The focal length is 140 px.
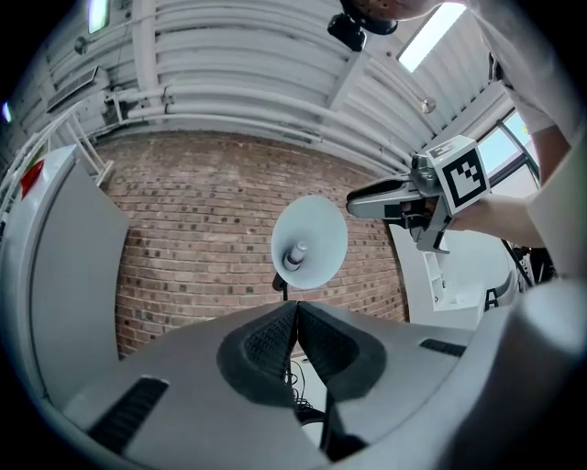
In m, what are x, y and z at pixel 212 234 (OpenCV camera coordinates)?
(-0.484, 0.008, 0.740)

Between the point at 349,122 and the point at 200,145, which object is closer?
the point at 200,145

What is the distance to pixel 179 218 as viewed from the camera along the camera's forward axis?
2.292 ft

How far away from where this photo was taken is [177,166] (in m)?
0.803

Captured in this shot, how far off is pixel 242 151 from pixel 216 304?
3.867 feet

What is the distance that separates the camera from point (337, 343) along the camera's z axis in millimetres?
62

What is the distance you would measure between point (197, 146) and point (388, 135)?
237.6 centimetres

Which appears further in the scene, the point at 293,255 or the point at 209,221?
the point at 209,221

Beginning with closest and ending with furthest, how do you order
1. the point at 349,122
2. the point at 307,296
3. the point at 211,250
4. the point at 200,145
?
the point at 211,250
the point at 307,296
the point at 200,145
the point at 349,122

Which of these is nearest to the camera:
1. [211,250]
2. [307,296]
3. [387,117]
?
[211,250]

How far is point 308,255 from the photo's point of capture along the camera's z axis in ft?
0.964

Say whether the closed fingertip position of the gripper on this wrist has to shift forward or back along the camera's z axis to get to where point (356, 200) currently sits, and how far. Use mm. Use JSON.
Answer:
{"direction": "forward", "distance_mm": 70}

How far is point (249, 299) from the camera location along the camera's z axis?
683mm

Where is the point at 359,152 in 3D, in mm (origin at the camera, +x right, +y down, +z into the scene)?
(783, -970, 1440)

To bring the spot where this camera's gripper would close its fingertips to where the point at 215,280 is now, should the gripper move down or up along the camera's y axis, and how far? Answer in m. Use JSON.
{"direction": "down", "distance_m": 0.200}

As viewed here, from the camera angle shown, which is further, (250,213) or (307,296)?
(250,213)

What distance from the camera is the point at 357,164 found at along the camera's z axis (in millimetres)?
1621

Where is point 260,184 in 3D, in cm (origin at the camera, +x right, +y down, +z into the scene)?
(-26.0, -36.1, 98.4)

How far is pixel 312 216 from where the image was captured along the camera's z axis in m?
0.239

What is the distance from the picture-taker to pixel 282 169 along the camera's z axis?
112.2cm

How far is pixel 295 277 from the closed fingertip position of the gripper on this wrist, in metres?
0.152

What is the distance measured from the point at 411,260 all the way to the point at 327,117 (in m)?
1.503

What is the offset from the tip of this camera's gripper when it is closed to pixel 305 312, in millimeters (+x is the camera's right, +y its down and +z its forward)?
(0, 7, -13)

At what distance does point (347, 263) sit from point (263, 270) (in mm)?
604

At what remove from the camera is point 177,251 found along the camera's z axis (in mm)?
635

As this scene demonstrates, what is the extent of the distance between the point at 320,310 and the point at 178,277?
831 mm

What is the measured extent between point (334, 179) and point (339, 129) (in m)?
0.569
